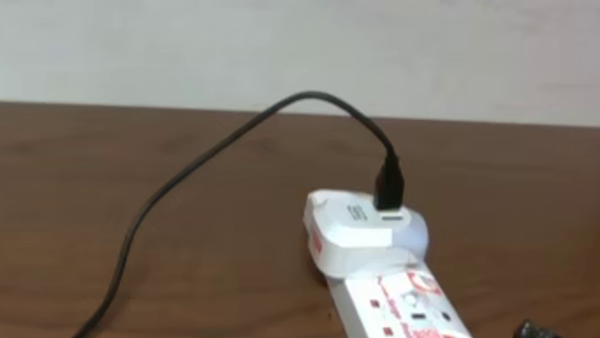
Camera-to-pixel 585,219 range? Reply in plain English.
I'd estimate 51.9cm.
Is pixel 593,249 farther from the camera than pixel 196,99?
nope
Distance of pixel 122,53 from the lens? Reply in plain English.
Estimated at 56.6cm.
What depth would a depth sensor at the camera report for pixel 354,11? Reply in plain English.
The camera is 59.7cm from pixel 354,11.
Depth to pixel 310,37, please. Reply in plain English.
60.2cm, roughly.
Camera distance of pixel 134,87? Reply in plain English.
I'd say 58.6cm.
